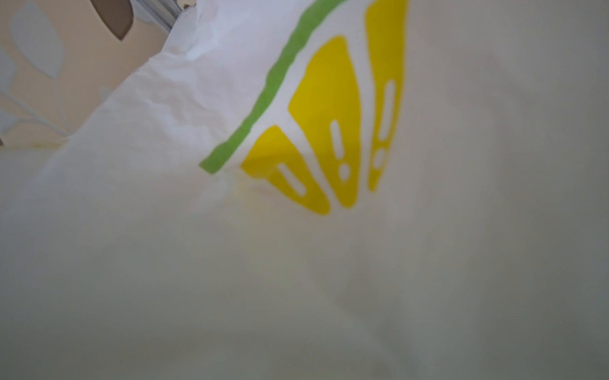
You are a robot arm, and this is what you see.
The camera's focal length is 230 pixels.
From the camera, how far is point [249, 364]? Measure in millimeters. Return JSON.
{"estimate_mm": 64}
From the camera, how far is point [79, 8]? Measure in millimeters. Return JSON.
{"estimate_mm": 321}
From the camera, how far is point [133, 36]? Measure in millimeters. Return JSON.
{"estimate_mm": 375}
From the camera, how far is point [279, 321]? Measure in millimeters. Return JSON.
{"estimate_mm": 81}
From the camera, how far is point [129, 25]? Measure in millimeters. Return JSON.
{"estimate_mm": 369}
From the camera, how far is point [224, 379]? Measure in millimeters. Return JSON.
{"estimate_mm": 80}
